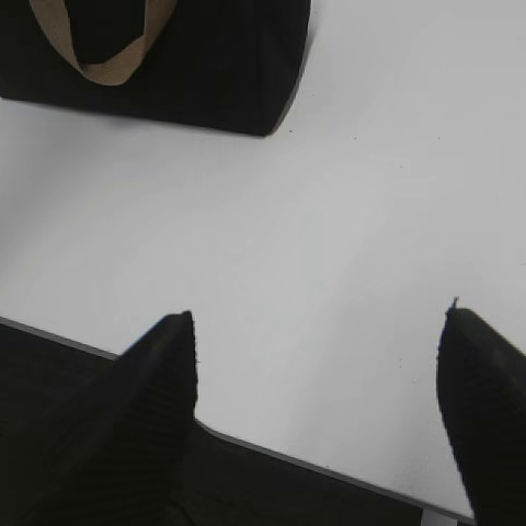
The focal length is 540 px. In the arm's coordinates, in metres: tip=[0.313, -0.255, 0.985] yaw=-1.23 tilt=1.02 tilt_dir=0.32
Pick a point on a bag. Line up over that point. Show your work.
Bag: pixel (215, 56)
Where the gripper would land: (303, 504)
Offset right in the image ≈ -0.067 m
Offset up in the image ≈ 0.290 m
Image right, in the arm's axes = (cos(yaw), sin(yaw)) = (cos(-1.23), sin(-1.23)) = (0.334, -0.942)
Image up, in the arm's axes = (-sin(yaw), cos(yaw)) = (0.942, 0.334)
Move = offset right · image right + offset up · image up = -0.067 · (0.334, -0.942) + 0.290 · (0.942, 0.334) = (0.251, 0.160) m
Goal = tip + move = (0.313, -0.255) + (0.251, 0.160) = (0.564, -0.095) m
Length of the move = √(0.251² + 0.160²) = 0.298 m
Lined up to begin with (within 0.02 m)? 0.298 ≥ 0.02, so no
